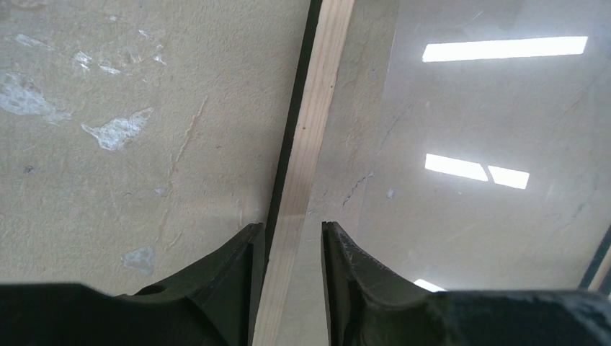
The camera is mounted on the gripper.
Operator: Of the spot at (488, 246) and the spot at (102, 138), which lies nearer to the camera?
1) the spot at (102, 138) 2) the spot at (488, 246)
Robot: 1) the spot at (102, 138)
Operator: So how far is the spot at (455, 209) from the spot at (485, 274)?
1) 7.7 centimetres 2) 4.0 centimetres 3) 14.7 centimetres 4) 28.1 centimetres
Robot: 1) 7.7 centimetres
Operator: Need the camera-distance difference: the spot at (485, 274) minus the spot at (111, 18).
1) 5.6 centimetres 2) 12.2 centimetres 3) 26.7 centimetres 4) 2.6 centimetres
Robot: 2) 12.2 centimetres
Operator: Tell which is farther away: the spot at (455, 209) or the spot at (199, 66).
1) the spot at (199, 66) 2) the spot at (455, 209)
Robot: 2) the spot at (455, 209)
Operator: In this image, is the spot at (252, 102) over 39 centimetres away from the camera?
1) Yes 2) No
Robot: 2) No
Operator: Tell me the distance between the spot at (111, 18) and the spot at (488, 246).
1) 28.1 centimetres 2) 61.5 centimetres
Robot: 1) 28.1 centimetres
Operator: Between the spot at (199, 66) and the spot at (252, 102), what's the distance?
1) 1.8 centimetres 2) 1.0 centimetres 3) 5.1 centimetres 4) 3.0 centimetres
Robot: 4) 3.0 centimetres
